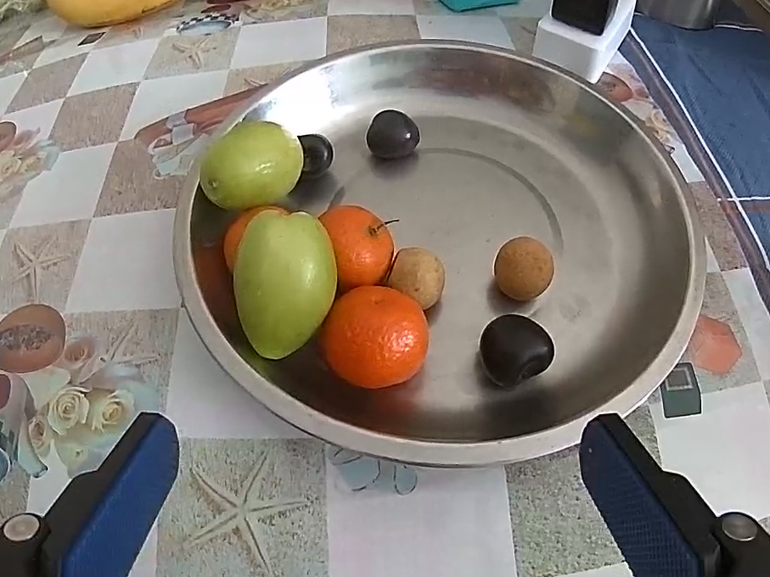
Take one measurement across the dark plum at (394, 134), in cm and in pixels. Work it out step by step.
Real size ≈ 2.7 cm
Edges: (367, 134), (419, 134)
Size in the image = 419 - 367 = 52 px
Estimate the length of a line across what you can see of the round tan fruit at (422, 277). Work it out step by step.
Real size ≈ 2.3 cm
Edges: (395, 258), (441, 291)
Size in the image = sqrt((441 - 395)^2 + (291 - 258)^2) = 57 px
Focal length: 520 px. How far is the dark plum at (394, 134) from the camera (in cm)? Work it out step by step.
Distance = focal length * real size / size in the image = 520 * 2.7 / 52 = 27.0 cm
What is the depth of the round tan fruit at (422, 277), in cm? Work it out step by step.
Distance = focal length * real size / size in the image = 520 * 2.3 / 57 = 21.0 cm
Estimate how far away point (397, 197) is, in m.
0.25
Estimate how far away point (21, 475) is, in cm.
17.7
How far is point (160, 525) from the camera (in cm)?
16.8
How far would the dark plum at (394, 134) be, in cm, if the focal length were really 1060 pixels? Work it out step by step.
Distance = focal length * real size / size in the image = 1060 * 2.7 / 52 = 55.0 cm
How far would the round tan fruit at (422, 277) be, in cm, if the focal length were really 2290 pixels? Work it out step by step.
Distance = focal length * real size / size in the image = 2290 * 2.3 / 57 = 92.4 cm
